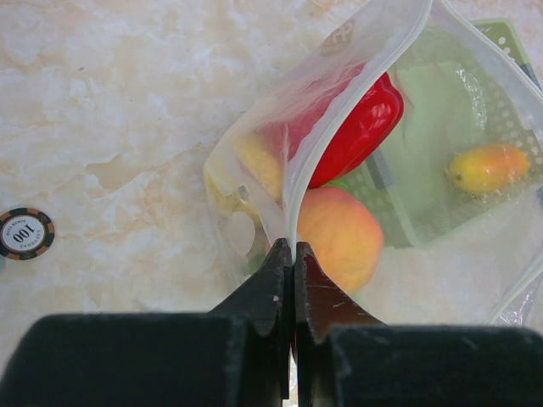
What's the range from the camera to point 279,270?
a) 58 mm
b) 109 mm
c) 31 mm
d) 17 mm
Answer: b
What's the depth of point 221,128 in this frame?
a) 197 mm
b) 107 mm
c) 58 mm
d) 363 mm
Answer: d
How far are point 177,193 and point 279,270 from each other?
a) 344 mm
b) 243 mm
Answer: b
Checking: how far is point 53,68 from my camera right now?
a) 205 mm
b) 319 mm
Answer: b
